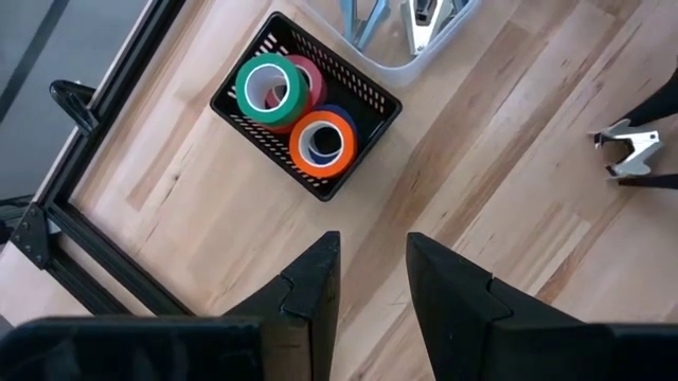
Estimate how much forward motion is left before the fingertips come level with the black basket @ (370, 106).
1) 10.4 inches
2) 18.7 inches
1
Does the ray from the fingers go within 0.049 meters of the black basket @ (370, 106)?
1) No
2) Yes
2
